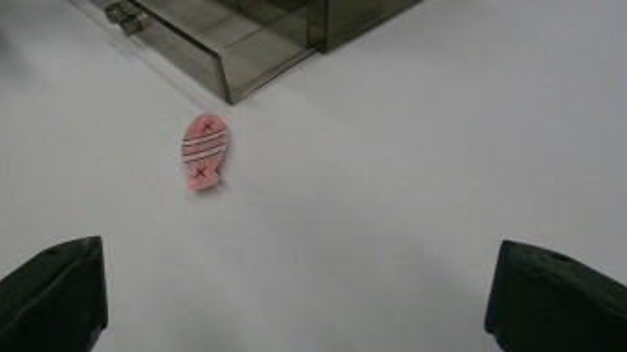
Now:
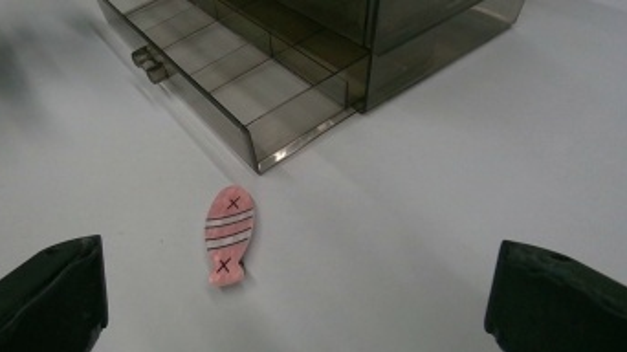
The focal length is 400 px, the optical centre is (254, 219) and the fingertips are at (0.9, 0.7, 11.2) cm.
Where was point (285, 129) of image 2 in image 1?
[253, 67]
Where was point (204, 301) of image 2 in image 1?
[182, 205]
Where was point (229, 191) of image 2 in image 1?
[203, 118]
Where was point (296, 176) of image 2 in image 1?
[265, 105]
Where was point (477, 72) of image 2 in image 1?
[426, 19]
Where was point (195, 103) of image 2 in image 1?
[167, 51]
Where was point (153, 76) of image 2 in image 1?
[127, 27]
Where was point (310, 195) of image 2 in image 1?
[278, 118]
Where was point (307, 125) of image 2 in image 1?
[272, 63]
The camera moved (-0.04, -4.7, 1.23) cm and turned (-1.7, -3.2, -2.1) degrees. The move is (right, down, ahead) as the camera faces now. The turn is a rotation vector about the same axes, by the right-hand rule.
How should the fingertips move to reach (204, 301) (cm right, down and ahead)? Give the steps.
Match in image 1: (182, 205)
Lens distortion: small
Without the rotation = (182, 205) rotated by (1.7, 3.2, 2.1) degrees = (206, 191)
Shift in y = 191 - 301 = -110 px
Pixels from centre = 191 - 219 = -28 px
Depth = (focal length * move down - pixels from centre * move ahead) / shift = (400 * (-4.7) - (-28) * 1.23) / (-110) = (-1880 - (-34.44)) / (-110) = -1845.56 / (-110) = 16.8 cm
Right of the camera = (x - centre x) * depth / focal length = (204 - 254) * 16.8 / 400 = -2.1 cm
Down from the camera = (y - centre y) * depth / focal length = (301 - 219) * 16.8 / 400 = 3.4 cm
From the fingertips = (right, down, depth) - fingertips = (-2.1, 3.4, 16.8) - (0.9, 0.7, 11.2) = (-3.0, 2.7, 5.6) cm
Is that point where the fingertips would close? no
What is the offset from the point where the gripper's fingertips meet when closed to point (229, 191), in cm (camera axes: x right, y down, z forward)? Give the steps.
Match in image 1: (203, 118)
Lens distortion: small
Without the rotation = (203, 118) rotated by (1.7, 3.2, 2.1) degrees = (229, 104)
Shift in y = 104 - 191 = -87 px
Pixels from centre = 104 - 219 = -115 px
Depth = (focal length * move down - pixels from centre * move ahead) / shift = (400 * (-4.7) - (-115) * 1.23) / (-87) = (-1880 - (-141.45)) / (-87) = -1738.55 / (-87) = 20.0 cm
Right of the camera = (x - centre x) * depth / focal length = (229 - 254) * 20.0 / 400 = -1.2 cm
Down from the camera = (y - centre y) * depth / focal length = (191 - 219) * 20.0 / 400 = -1.4 cm
From the fingertips = (right, down, depth) - fingertips = (-1.2, -1.4, 20.0) - (0.9, 0.7, 11.2) = (-2.1, -2.1, 8.8) cm
Is that point where the fingertips would close? no
